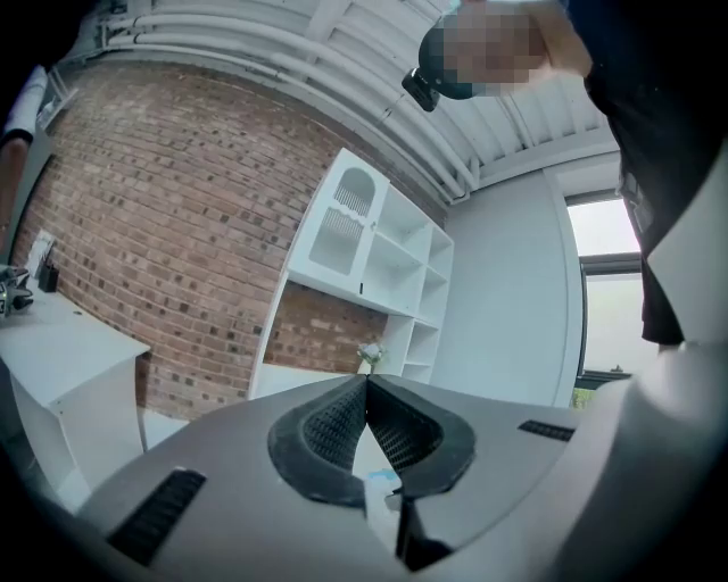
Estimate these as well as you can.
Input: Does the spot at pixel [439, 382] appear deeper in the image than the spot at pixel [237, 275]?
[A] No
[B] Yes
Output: [B]
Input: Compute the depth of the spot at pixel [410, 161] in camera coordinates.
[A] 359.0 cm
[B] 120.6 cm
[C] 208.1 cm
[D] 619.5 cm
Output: [B]
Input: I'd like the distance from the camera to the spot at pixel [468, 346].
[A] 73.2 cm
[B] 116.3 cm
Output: [B]
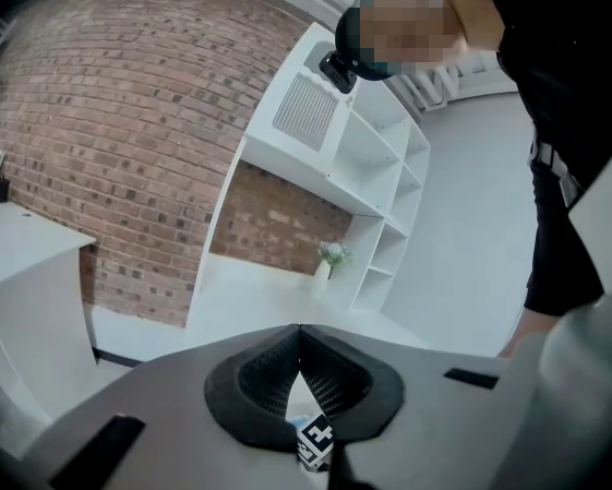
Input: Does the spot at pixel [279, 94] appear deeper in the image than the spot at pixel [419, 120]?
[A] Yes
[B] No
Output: [B]
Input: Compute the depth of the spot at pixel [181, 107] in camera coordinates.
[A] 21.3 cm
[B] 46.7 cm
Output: [B]
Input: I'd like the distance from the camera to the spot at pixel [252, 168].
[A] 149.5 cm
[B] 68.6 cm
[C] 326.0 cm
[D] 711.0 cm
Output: [B]
